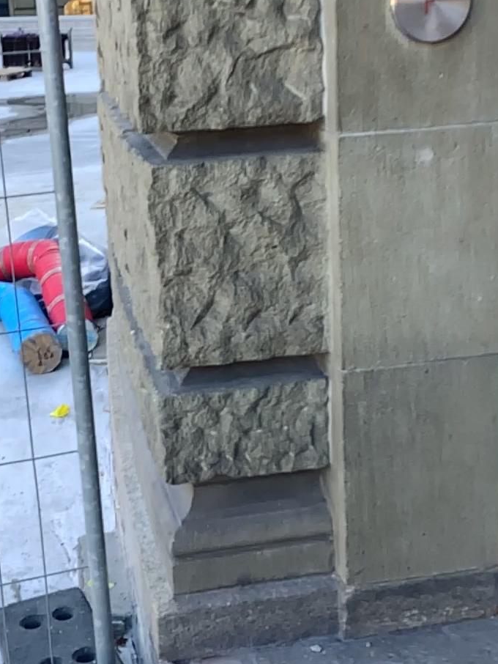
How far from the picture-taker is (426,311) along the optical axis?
2.50 meters

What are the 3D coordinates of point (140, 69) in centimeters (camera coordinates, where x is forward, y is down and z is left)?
(233, -54, 22)

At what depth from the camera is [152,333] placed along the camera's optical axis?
2.66m

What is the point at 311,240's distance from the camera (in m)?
2.43

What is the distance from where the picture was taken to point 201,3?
2.27m

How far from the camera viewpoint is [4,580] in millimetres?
3455

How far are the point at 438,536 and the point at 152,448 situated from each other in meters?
0.69

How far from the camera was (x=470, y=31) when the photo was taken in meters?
2.33

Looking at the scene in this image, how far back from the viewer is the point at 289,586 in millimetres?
2668

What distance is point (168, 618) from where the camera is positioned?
2623mm

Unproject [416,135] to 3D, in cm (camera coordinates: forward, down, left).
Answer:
(238, -40, -34)

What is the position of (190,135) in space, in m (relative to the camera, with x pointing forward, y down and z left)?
(2.35, -0.40, 0.12)

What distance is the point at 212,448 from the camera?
256cm
